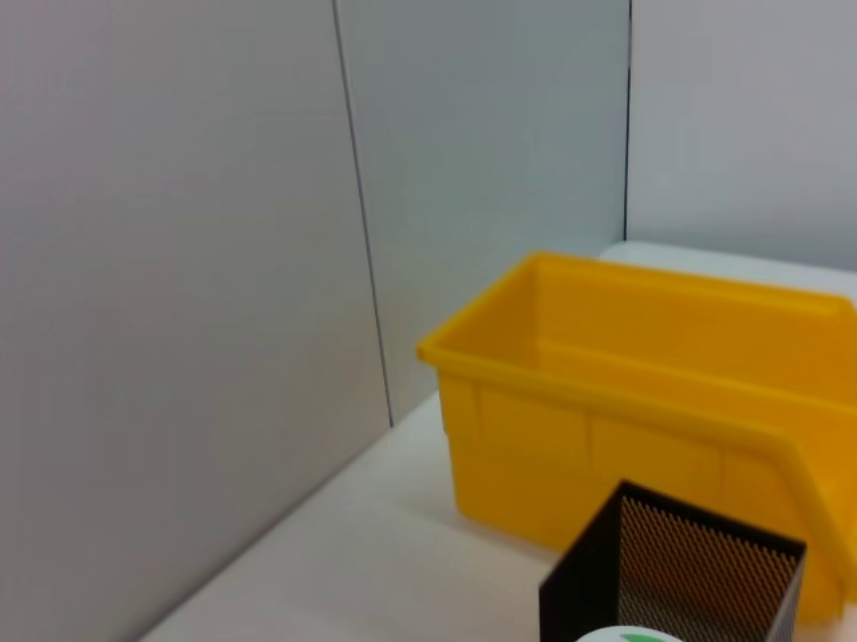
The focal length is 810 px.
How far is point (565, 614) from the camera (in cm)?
30.5
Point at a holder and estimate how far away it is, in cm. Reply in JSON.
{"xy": [683, 575], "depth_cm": 33.2}
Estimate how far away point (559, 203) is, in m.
0.727
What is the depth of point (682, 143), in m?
0.813
